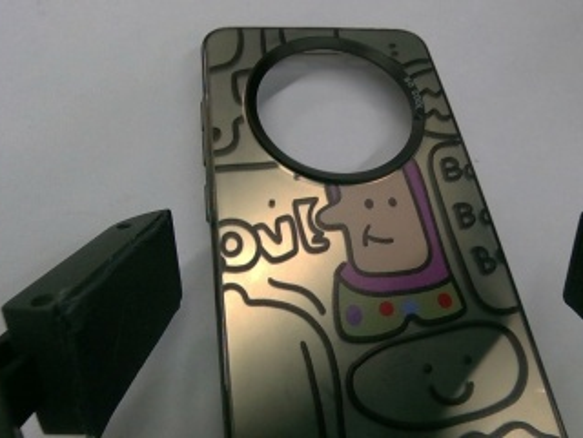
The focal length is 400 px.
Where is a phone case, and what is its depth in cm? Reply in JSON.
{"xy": [376, 342], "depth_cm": 9.5}
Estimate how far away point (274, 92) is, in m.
0.137
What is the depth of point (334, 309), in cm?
9.7
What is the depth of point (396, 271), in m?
0.103
